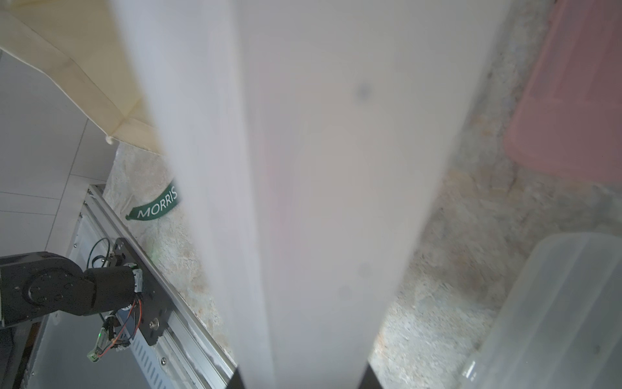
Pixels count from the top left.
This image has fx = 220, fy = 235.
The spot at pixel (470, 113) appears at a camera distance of 17.6cm.
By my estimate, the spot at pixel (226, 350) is 26.7cm from the camera.
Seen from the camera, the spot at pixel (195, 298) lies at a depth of 30.6cm.
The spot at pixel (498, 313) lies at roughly 15.4cm from the camera.
